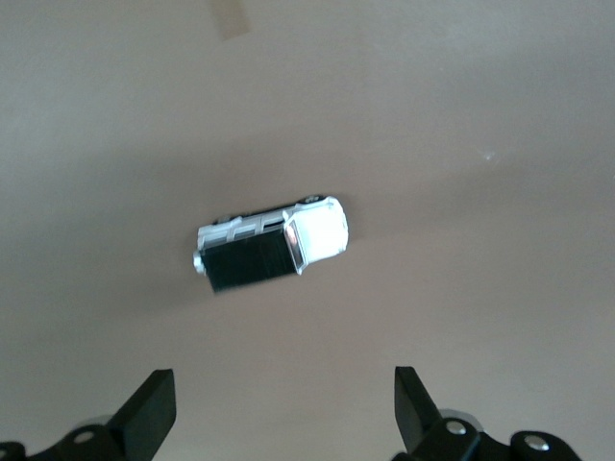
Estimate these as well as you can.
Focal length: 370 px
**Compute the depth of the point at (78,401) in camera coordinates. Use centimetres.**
39.6 cm

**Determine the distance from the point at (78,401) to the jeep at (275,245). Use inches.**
11.7 in

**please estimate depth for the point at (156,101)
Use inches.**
11.5 in

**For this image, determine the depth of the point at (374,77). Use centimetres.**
29.9 cm

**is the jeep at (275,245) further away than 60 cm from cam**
no

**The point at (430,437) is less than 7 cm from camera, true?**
no

